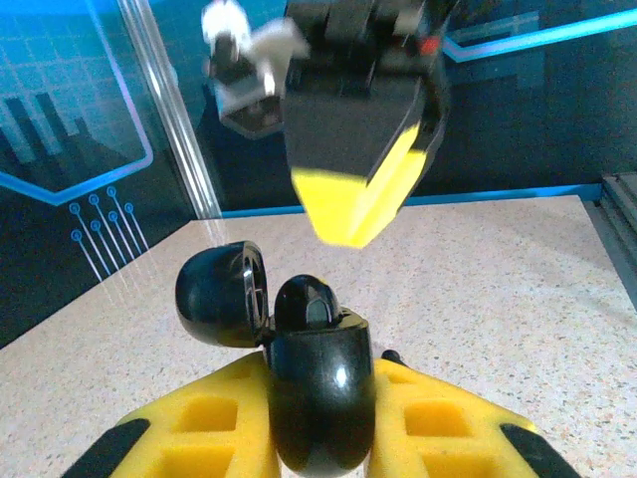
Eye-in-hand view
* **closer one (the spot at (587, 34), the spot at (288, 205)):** The spot at (587, 34).
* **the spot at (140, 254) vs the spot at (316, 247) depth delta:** 14 centimetres.
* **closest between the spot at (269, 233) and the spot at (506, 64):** The spot at (506, 64).
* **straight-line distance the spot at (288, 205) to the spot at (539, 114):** 47 centimetres.
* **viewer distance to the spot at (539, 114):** 56 centimetres.
